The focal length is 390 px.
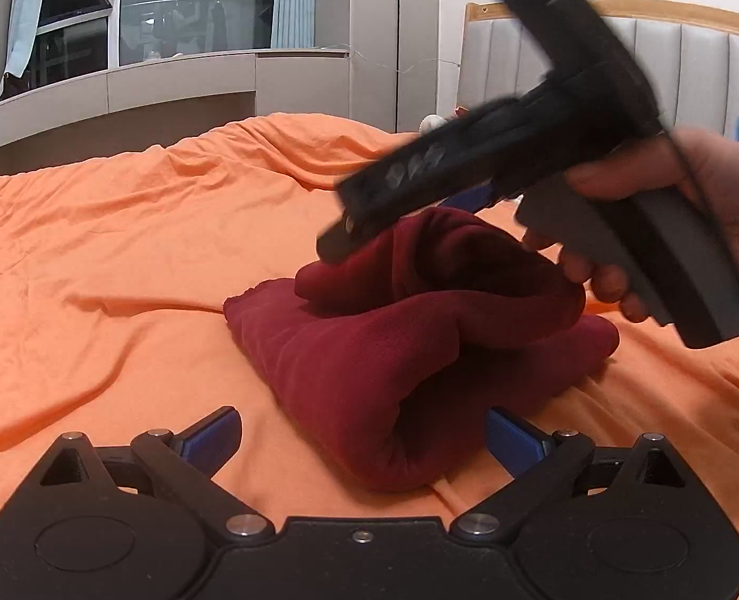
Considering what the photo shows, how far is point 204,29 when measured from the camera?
195.3cm

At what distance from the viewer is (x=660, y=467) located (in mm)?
74

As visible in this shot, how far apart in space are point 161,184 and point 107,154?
3.712ft

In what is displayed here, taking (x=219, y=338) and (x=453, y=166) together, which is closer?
(x=453, y=166)

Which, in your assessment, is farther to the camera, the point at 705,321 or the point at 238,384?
the point at 238,384

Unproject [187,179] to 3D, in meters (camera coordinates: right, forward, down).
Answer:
(-0.398, 0.780, -0.268)

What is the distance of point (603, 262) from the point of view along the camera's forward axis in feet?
0.54

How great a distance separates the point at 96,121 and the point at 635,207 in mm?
1980

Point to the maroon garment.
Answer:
[385,342]

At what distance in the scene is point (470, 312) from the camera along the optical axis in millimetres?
167

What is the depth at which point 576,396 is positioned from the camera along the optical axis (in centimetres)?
22.1

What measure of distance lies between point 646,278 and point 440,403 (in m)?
0.12

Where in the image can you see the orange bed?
(94, 268)

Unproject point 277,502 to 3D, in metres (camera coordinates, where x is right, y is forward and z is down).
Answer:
(-0.048, 0.186, 0.106)

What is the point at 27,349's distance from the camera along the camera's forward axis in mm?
309

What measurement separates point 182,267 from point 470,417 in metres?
0.41

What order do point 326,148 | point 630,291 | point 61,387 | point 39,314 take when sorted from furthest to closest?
point 326,148 → point 39,314 → point 61,387 → point 630,291

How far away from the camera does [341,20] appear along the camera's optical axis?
5.461ft

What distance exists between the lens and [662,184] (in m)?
0.12
